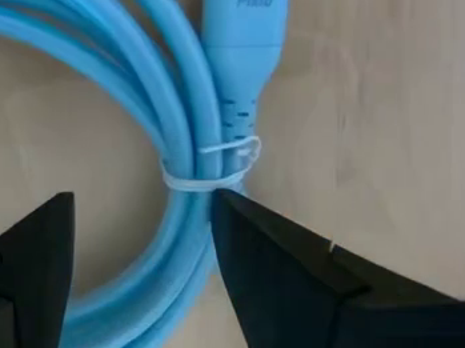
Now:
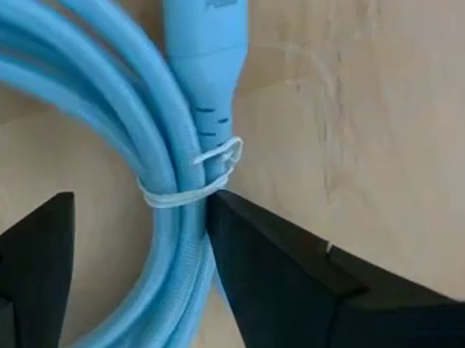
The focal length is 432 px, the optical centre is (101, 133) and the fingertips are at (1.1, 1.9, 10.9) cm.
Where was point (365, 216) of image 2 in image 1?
[370, 207]
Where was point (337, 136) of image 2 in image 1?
[354, 128]
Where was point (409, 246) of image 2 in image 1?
[407, 239]
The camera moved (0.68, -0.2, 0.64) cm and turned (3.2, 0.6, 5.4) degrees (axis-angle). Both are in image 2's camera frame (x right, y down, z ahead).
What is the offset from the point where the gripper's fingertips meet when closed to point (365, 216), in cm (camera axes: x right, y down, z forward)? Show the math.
Match in image 1: (370, 207)
Lens distortion: small
Corrected for the turn = (370, 207) rotated by (-3.2, -0.6, -5.4) degrees = (373, 206)
Parallax in y = 206 − 216 = -10 px
Pixels from centre = 206 − 133 = 73 px
Depth = (focal length × move down − pixels from centre × move ahead) / parallax = (432 × (-0.2) − 73 × 0.64) / (-10) = (-86.4 − 46.72) / (-10) = -133.12 / (-10) = 13.3 cm
Right of the camera = (x − centre x) × depth / focal length = (365 − 101) × 13.3 / 432 = 8.1 cm
Down from the camera = (y − centre y) × depth / focal length = (216 − 133) × 13.3 / 432 = 2.6 cm
From the fingertips = (right, down, depth) − fingertips = (8.1, 2.6, 13.3) − (1.1, 1.9, 10.9) = (7.0, 0.7, 2.4) cm
Between the fingers? no
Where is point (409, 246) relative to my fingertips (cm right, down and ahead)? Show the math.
Match in image 1: (407, 239)
Lens distortion: small
Corrected for the turn = (407, 239) rotated by (-3.2, -0.6, -5.4) degrees = (414, 235)
Parallax in y = 235 − 246 = -11 px
Pixels from centre = 235 − 133 = 102 px
Depth = (focal length × move down − pixels from centre × move ahead) / parallax = (432 × (-0.2) − 102 × 0.64) / (-11) = (-86.4 − 65.28) / (-11) = -151.68 / (-11) = 13.8 cm
Right of the camera ≈ 10.0 cm
Down from the camera ≈ 3.6 cm
From the fingertips = (right, down, depth) − fingertips = (10.0, 3.6, 13.8) − (1.1, 1.9, 10.9) = (8.9, 1.7, 2.9) cm
Between the fingers? no
